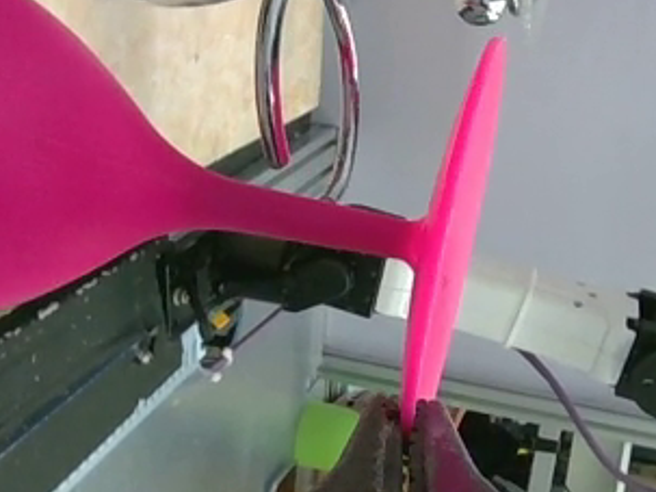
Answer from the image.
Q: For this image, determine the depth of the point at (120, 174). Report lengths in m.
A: The point at (120, 174) sits about 0.150 metres away.
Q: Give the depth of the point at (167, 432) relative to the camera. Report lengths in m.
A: Depth: 0.679 metres.
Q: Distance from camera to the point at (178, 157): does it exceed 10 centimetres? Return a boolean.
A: true
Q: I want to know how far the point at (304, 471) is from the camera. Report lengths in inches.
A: Depth: 40.9 inches.
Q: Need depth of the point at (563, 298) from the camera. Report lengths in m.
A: About 0.615 metres.
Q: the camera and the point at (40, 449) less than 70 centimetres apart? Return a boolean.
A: true
